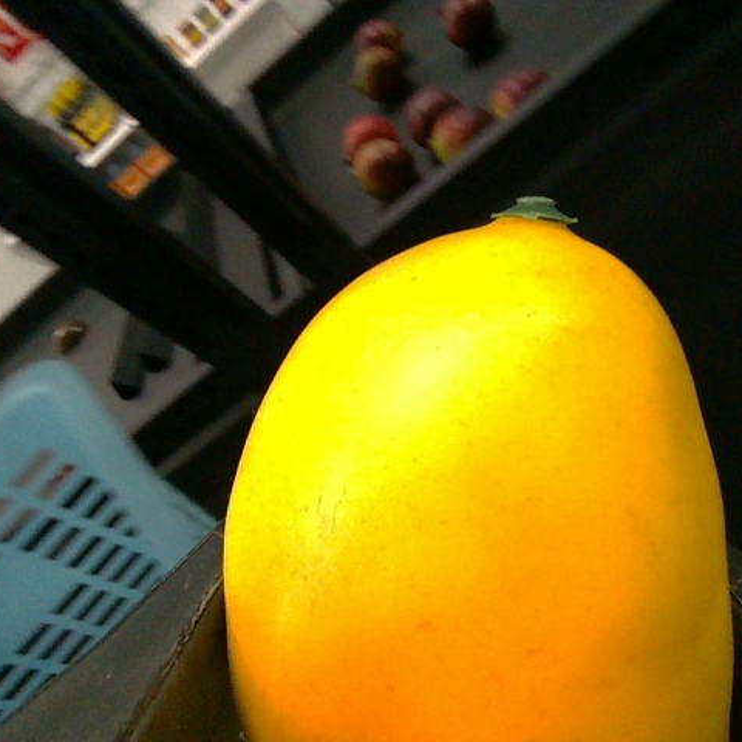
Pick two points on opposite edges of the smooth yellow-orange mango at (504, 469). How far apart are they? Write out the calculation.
Actual size: about 5.7 cm
Edges: (237, 469), (716, 469)
Size in the image = 716 - 237 = 479 px
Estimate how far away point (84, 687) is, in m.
0.06
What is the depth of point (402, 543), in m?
0.06
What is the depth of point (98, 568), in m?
0.37
